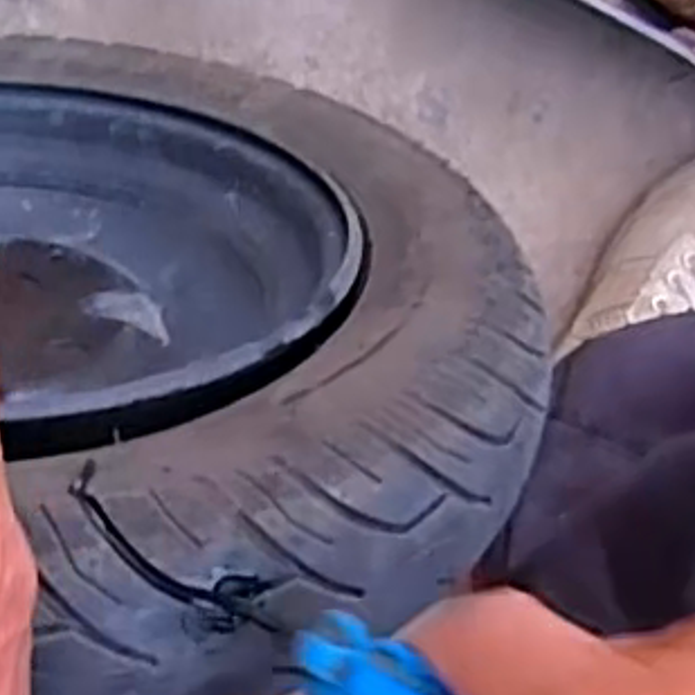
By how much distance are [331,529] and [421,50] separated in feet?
1.301

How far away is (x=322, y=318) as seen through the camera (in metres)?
0.374

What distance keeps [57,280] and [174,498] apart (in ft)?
0.630

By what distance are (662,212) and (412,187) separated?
23.2 centimetres

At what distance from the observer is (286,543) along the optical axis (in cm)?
29.5

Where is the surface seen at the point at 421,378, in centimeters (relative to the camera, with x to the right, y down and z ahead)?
(1.9, 0.8, 34.1)

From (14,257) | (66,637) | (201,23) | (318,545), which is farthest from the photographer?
(201,23)

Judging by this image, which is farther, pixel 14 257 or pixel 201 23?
pixel 201 23

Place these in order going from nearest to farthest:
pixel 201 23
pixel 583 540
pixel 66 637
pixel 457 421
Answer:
pixel 66 637
pixel 457 421
pixel 583 540
pixel 201 23

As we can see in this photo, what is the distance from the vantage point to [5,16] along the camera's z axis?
0.590 meters

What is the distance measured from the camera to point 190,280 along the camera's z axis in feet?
1.593

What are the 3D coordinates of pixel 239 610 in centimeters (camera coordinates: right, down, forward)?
(-2.4, 5.9, 28.5)

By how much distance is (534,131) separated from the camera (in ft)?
2.171

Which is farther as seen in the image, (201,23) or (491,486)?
(201,23)

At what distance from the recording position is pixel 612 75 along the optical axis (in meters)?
0.669

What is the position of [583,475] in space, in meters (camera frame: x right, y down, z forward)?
(0.100, 0.054, 0.563)

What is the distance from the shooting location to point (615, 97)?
26.39 inches

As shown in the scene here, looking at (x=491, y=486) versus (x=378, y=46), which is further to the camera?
(x=378, y=46)

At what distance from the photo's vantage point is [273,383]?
1.138ft

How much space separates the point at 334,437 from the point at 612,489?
0.790 feet

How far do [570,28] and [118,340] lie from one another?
0.349 m

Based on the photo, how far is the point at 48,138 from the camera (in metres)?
0.534

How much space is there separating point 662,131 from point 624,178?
34 mm
